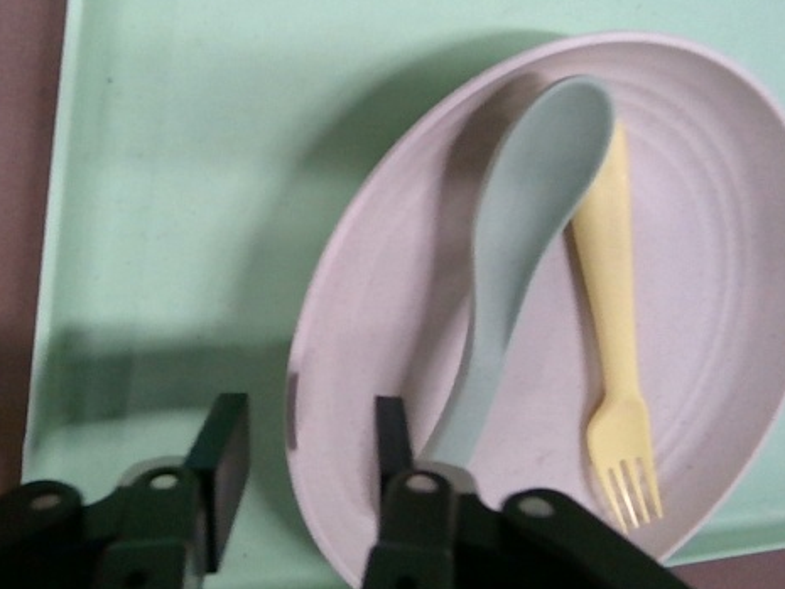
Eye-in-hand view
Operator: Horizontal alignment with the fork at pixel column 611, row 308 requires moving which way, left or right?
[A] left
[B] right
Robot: B
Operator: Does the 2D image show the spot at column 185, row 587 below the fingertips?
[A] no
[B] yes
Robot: B
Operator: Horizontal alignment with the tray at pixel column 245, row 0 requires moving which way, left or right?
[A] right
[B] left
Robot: B
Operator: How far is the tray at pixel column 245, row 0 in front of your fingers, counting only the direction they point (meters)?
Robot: 0.009 meters
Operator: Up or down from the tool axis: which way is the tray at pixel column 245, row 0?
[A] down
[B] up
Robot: B
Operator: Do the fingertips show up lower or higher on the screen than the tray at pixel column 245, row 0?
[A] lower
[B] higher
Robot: A
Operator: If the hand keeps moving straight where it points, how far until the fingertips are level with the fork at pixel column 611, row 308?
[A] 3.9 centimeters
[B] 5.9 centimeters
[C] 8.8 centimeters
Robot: B
